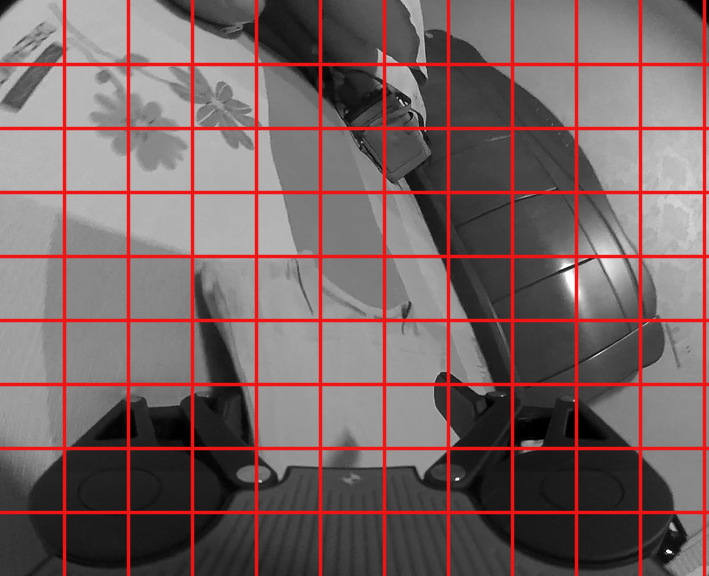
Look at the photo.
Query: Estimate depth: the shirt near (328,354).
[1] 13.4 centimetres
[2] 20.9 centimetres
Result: [2]
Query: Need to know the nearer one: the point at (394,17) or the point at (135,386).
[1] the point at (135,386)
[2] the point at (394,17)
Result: [1]
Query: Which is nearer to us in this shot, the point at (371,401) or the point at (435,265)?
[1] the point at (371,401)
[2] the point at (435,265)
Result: [1]
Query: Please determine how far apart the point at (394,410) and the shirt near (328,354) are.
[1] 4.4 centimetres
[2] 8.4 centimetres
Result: [2]
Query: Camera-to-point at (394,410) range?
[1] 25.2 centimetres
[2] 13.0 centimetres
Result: [1]
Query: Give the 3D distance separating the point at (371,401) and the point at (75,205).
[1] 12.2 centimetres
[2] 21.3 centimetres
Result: [2]
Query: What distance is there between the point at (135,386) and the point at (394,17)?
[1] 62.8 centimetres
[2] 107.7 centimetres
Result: [1]
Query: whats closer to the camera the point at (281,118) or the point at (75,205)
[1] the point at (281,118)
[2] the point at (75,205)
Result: [2]
